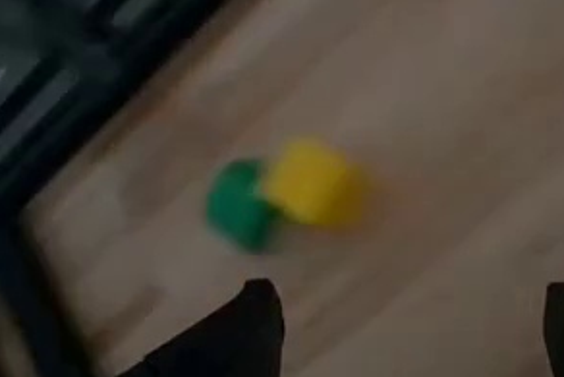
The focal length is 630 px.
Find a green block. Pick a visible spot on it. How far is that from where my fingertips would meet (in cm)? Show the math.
Where the fingertips would meet: at (423, 317), depth: about 11.0 cm
Green block: at (242, 213), depth: about 27.9 cm
Ahead = object depth - fingertip depth = 27.9 - 11.0 = 16.9 cm
Right of the fingertips: about -6.5 cm
Down from the fingertips: about -1.6 cm
Total distance = sqrt(ahead^2 + right^2 + down^2) = sqrt(16.9^2 + (-6.5)^2 + (-1.6)^2) = 18.2 cm
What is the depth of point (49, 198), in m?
0.348
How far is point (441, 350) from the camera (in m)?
0.254
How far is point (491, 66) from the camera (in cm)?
26.8
